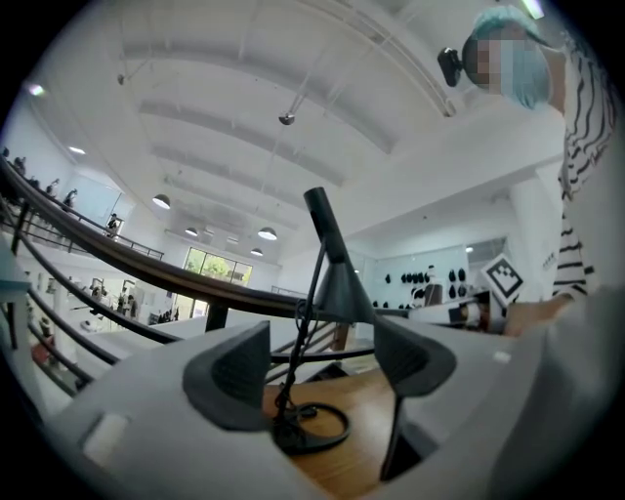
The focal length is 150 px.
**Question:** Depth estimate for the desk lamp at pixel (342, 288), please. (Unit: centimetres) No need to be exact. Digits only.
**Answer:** 27

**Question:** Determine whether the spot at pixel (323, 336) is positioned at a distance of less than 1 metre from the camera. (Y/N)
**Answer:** N

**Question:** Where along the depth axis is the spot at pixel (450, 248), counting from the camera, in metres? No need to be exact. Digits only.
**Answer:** 2.76

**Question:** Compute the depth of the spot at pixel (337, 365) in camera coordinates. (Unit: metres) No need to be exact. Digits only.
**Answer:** 1.78

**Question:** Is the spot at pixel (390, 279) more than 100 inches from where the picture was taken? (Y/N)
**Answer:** Y

